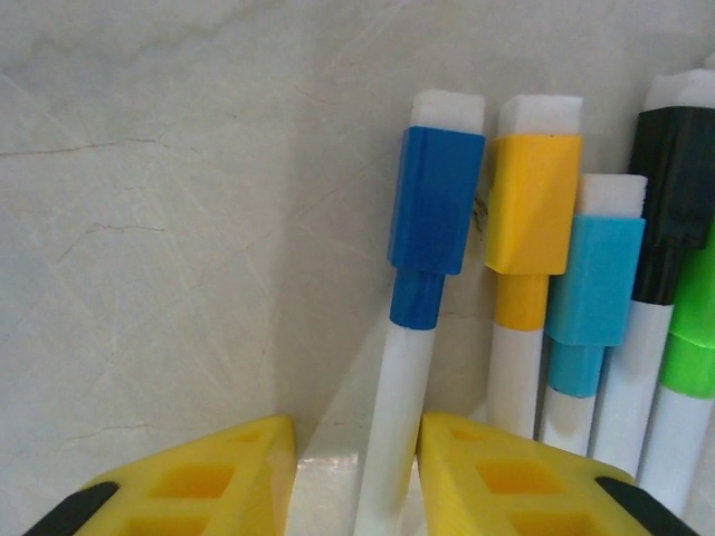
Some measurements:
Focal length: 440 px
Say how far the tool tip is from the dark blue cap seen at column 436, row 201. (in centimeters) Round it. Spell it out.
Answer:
five centimetres
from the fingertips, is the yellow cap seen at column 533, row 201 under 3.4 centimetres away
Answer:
no
